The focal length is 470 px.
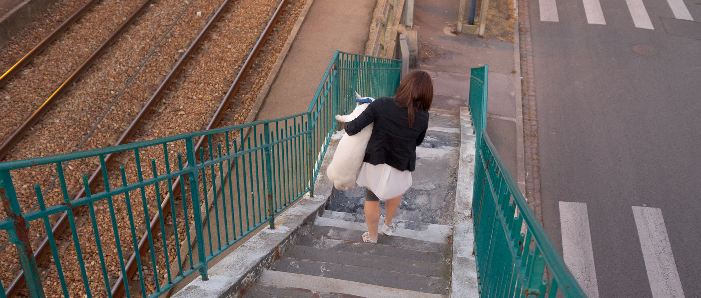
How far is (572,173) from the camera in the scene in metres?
8.92

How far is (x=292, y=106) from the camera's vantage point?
32.5ft

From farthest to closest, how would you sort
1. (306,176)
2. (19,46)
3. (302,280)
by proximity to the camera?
1. (19,46)
2. (306,176)
3. (302,280)

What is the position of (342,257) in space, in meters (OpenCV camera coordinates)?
(-0.07, 0.92, 3.96)

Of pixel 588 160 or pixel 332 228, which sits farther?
pixel 588 160

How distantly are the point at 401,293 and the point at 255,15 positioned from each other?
10788mm

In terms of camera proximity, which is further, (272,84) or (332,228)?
(272,84)

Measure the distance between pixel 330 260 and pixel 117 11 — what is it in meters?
10.8

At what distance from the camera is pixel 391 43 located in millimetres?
12516

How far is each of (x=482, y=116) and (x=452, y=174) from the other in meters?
1.15

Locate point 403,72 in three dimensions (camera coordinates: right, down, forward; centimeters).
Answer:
(139, -202, 1233)

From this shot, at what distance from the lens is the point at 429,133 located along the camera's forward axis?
811 centimetres

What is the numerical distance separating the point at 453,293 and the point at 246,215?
68.3 inches

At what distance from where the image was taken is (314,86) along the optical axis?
10.4 meters

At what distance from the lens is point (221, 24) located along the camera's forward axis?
12.1 metres

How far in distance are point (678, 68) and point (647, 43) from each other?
1557 mm

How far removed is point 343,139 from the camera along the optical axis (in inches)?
150

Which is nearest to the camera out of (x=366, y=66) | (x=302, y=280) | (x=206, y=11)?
(x=302, y=280)

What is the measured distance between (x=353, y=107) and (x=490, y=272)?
482 centimetres

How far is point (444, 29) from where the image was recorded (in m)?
15.0

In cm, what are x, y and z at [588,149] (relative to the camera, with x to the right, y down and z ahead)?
(486, 0, 955)

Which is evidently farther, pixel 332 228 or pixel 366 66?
pixel 366 66

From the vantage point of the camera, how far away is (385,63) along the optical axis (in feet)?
32.3
